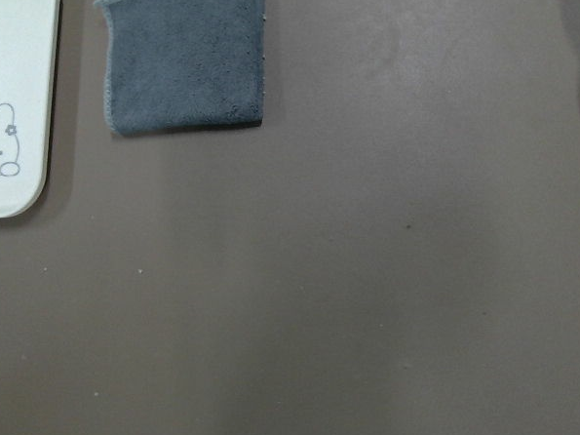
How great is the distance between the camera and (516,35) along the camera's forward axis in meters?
0.32

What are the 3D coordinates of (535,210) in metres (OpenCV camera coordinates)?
(0.165, -0.005, 0.300)

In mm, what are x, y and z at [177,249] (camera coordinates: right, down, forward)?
(-84, 24, 339)

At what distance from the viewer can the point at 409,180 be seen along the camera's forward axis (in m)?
0.32

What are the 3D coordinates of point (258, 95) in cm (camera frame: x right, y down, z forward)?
(-2.3, -9.1, 33.7)

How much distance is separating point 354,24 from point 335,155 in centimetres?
10.2

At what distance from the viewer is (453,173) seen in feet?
1.02

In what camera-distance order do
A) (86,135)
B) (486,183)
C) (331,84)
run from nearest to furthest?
(486,183) < (331,84) < (86,135)

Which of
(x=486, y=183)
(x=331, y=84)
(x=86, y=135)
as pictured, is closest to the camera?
(x=486, y=183)

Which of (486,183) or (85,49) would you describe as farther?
(85,49)

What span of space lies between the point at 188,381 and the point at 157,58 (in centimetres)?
24.6

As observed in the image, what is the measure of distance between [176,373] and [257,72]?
228mm

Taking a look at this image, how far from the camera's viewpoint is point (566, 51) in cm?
31.1

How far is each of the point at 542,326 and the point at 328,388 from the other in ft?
0.48

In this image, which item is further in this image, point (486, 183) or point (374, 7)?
point (374, 7)

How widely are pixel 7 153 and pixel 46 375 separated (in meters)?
0.18

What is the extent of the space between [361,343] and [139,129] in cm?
23.0

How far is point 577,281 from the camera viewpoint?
0.29 meters

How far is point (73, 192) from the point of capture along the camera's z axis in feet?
1.18

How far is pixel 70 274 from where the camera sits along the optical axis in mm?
351

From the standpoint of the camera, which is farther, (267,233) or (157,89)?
(157,89)

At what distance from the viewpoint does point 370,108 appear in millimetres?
329

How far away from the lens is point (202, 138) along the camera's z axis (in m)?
0.35
